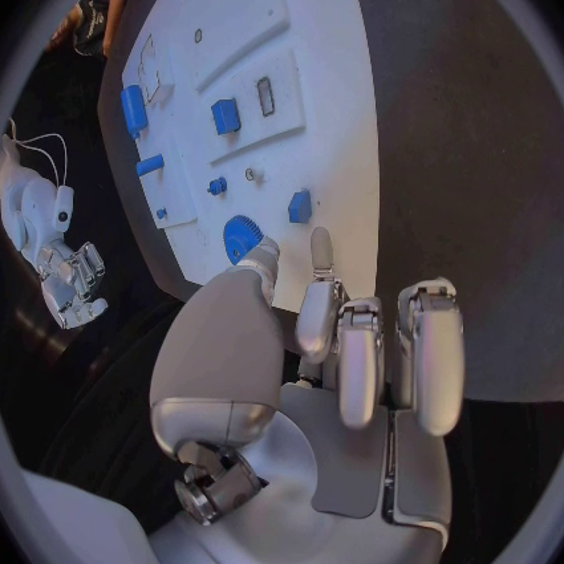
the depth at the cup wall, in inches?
Not in the image

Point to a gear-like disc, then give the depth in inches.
column 242, row 238, 8 in

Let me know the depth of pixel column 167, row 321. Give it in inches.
Approx. 29 in

